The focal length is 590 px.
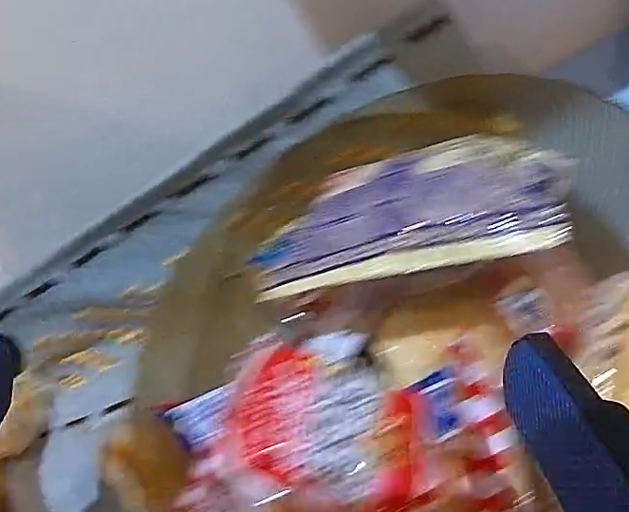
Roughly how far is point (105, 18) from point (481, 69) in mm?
257

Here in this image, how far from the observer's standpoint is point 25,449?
38.9 centimetres

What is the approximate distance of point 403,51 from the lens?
0.333m

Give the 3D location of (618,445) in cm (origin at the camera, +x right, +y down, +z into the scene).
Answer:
(4.6, 3.0, 7.7)

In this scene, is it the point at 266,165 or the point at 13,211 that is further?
the point at 13,211

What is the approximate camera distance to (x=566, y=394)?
91mm

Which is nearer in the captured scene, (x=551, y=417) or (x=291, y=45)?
(x=551, y=417)

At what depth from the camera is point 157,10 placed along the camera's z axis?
33.1cm

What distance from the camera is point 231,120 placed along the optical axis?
0.394 m

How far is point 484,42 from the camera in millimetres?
371

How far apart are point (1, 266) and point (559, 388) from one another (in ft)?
1.236

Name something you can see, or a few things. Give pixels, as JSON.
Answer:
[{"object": "red-and-white striped packet", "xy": [341, 457]}]

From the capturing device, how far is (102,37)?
0.338 m

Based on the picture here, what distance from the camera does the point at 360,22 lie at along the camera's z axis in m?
0.352

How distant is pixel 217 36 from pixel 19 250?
10.32 inches

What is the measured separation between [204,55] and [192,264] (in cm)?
13.5

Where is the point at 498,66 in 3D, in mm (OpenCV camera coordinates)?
(133, -129, 385)

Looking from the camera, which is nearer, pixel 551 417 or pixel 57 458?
pixel 551 417
